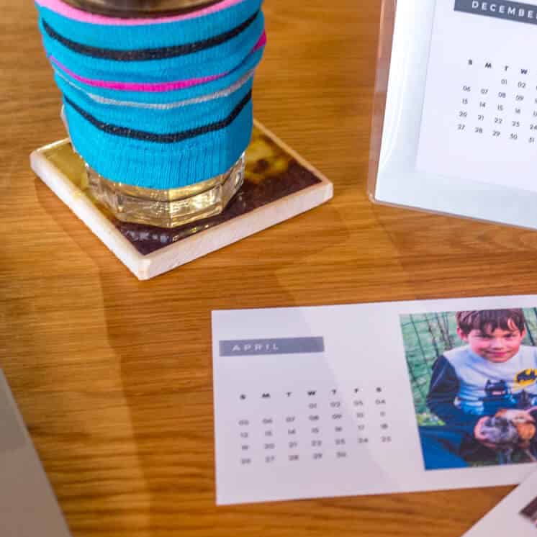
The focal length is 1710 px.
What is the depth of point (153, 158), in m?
0.650
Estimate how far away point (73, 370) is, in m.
0.633
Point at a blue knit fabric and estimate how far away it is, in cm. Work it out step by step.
Pixel: (158, 59)
Edge pixels: (39, 16), (249, 136)
Span in pixels = sqrt((249 - 39)^2 + (136 - 16)^2) = 242 px
Actual span ≈ 9.1 cm
Distance = focal length * actual span / span in pixels = 1710 * 9.1 / 242 = 64.3 cm
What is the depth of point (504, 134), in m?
0.680
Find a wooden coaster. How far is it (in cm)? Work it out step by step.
Pixel: (189, 242)
Edge pixels: (73, 212), (332, 193)
Span in pixels = sqrt((332 - 73)^2 + (212 - 193)^2) = 260 px
Actual span ≈ 10.6 cm
Distance = focal length * actual span / span in pixels = 1710 * 10.6 / 260 = 69.7 cm
